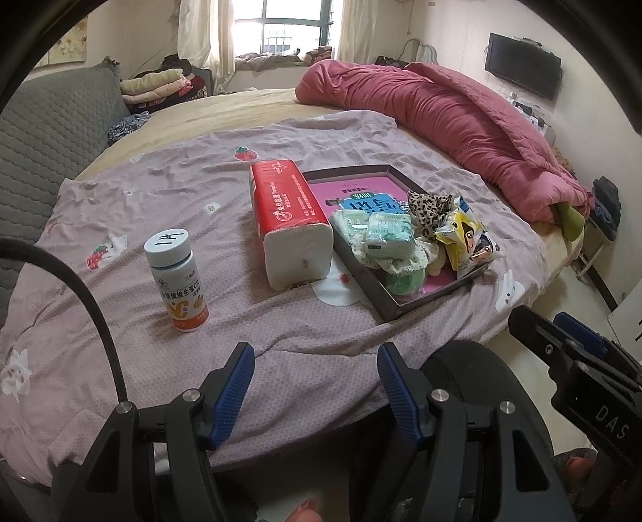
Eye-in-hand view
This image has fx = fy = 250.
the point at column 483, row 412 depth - 6 cm.
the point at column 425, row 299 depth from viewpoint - 27 cm.
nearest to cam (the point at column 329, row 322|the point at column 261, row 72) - The point at column 329, row 322.
